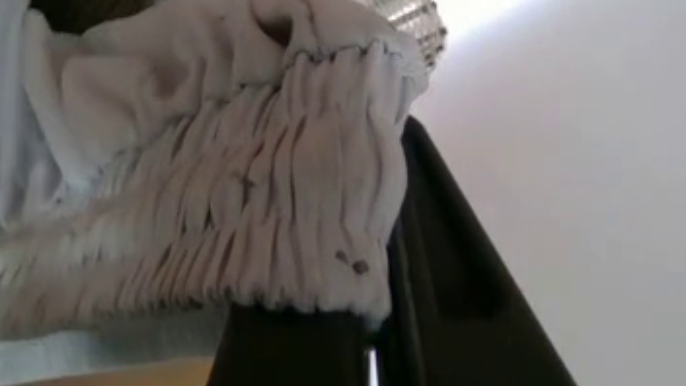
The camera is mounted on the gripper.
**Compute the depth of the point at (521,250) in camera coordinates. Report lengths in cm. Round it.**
I'd estimate 86 cm.

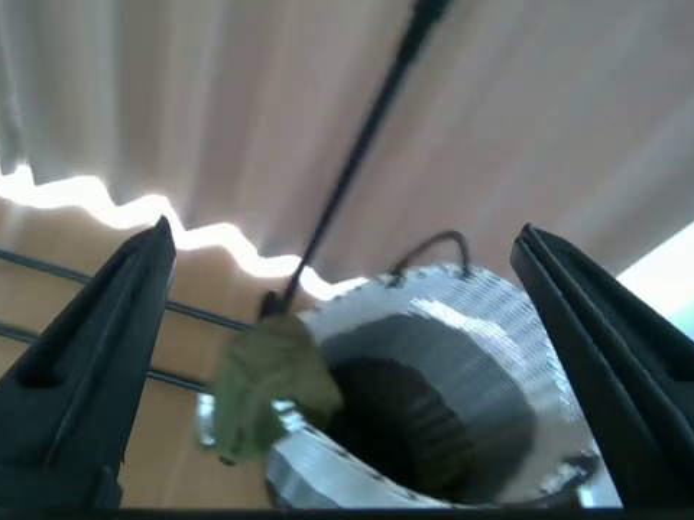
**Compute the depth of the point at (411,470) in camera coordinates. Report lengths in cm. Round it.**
I'd estimate 99 cm.

